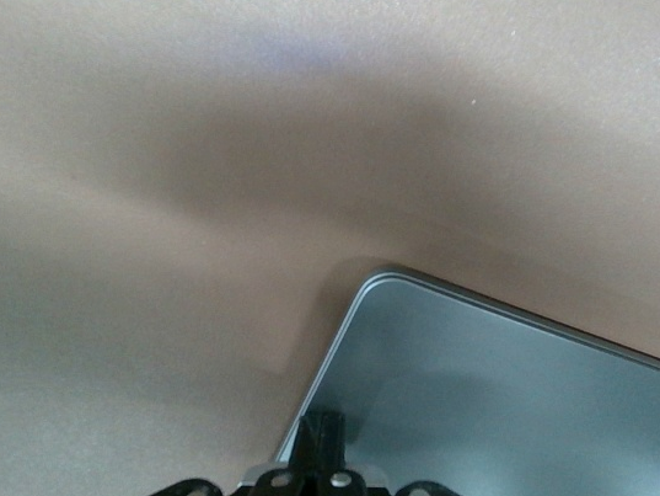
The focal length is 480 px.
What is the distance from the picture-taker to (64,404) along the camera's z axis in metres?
0.160

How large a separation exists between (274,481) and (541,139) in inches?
4.45

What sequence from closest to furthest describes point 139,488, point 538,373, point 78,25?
point 78,25 → point 538,373 → point 139,488

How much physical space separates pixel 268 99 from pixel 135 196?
45mm

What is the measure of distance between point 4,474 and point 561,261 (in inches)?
8.09

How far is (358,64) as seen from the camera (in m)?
0.118

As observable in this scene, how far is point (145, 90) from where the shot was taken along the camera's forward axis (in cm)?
11.9

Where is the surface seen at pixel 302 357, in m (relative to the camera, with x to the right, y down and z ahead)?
(-0.009, 0.036, 0.156)

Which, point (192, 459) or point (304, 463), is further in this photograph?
point (192, 459)

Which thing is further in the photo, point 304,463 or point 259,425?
point 259,425

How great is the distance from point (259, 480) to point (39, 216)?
0.300ft

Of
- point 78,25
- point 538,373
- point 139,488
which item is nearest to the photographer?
point 78,25

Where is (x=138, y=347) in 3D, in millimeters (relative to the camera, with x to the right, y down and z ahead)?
(-60, 31, 151)

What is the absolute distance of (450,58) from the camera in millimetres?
118

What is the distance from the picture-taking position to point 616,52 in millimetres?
119

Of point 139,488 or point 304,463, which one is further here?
point 139,488

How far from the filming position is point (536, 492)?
0.601ft

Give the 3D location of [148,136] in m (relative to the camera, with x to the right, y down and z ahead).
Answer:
(-0.046, -0.028, 0.124)

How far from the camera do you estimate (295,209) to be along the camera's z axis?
13.4 cm

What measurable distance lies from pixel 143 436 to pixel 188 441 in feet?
0.051

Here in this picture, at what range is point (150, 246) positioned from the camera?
0.137 m

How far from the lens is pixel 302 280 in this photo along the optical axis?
0.471ft

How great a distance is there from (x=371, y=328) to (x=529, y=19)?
0.308 feet
